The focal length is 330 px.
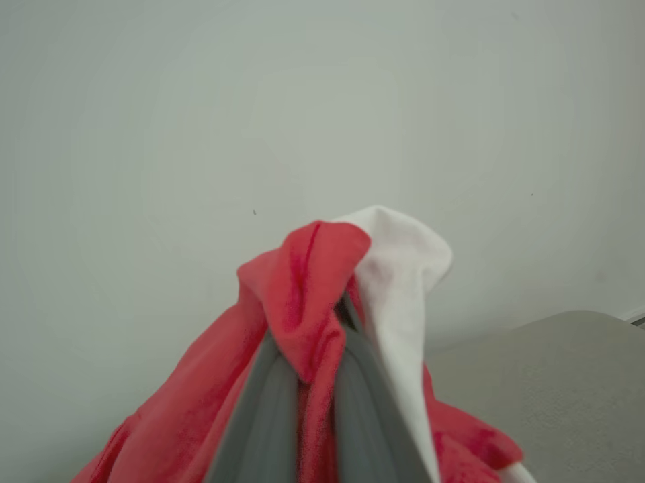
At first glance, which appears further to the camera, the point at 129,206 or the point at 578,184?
the point at 578,184

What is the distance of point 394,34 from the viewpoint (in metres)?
0.442

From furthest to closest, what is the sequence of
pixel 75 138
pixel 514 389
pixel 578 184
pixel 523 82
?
pixel 578 184 > pixel 523 82 > pixel 514 389 > pixel 75 138

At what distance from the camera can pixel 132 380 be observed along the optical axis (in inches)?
20.23

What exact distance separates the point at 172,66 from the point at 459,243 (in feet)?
1.838

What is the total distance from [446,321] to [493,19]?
56.3cm

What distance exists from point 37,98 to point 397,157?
47.0cm

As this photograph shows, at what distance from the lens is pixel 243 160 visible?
43.7cm

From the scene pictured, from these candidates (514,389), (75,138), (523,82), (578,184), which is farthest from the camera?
(578,184)

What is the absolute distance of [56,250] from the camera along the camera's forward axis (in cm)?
40.0

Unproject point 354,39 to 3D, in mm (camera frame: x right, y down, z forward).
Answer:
(41, -265, 425)

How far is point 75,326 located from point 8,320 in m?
0.082

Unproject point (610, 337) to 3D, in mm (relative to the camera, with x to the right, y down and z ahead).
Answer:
(461, 154, 541)

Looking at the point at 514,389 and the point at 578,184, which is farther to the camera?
the point at 578,184

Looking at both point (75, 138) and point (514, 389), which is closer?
point (75, 138)

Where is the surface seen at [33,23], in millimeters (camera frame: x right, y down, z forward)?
(-297, -225, 303)

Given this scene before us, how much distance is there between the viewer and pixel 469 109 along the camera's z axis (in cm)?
53.6

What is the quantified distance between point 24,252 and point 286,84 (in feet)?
1.299

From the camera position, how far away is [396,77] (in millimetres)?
468

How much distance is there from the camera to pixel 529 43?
1.726 feet

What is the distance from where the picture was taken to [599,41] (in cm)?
58.0

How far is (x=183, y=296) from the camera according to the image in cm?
48.7

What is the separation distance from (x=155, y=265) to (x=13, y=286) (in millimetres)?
177
